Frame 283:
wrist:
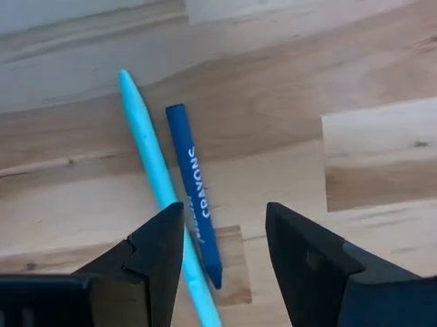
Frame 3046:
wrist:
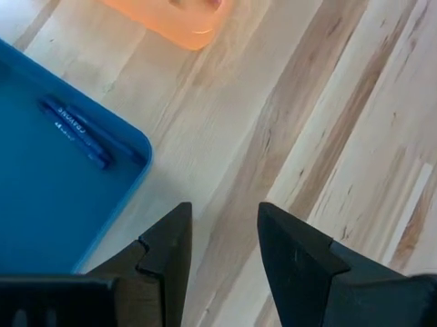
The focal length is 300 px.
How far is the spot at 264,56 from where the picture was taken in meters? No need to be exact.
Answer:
0.30
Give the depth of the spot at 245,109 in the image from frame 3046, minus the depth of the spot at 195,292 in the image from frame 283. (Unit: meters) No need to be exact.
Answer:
0.14
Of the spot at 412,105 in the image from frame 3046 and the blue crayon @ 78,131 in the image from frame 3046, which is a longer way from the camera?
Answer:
spot at 412,105 in the image from frame 3046
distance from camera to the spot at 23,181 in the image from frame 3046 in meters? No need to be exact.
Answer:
0.25
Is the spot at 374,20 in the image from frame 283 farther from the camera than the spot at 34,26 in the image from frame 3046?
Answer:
No
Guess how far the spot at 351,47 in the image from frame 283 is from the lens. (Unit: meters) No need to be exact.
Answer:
0.12
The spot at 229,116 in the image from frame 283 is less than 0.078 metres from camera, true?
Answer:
No
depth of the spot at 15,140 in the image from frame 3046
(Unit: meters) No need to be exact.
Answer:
0.26
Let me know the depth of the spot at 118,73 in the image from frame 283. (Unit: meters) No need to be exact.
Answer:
0.12
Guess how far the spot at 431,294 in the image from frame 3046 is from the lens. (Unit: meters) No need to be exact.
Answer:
0.04
